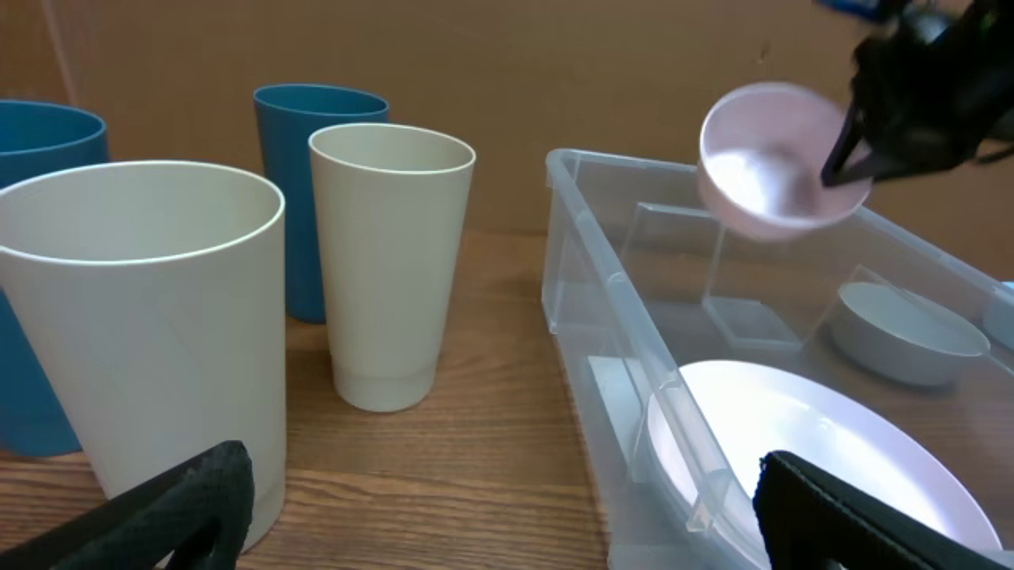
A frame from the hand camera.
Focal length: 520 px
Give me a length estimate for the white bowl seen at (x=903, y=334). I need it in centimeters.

I'd say 11.1 cm.

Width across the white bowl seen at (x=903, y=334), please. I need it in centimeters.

6.8 cm or so.

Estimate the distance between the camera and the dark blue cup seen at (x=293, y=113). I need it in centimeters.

31.3 cm or so.

